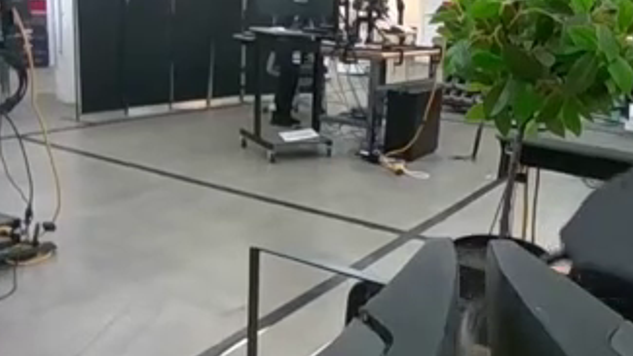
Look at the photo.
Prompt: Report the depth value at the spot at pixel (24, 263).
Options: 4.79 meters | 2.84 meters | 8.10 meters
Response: 2.84 meters

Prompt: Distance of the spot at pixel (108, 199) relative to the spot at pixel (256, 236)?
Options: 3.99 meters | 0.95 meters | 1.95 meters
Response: 0.95 meters

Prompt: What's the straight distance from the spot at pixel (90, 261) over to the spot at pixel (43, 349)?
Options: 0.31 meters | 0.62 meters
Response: 0.62 meters

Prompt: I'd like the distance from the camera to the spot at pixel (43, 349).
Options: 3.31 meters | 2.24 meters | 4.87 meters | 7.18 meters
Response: 2.24 meters

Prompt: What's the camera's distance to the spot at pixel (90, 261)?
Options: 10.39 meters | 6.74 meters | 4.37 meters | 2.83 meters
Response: 2.83 meters

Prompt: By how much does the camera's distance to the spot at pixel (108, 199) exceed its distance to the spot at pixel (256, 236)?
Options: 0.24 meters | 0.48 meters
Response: 0.48 meters

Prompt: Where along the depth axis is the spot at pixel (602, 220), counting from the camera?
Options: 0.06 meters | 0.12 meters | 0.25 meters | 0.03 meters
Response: 0.25 meters

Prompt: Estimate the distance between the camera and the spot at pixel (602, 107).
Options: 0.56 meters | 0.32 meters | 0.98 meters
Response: 0.56 meters

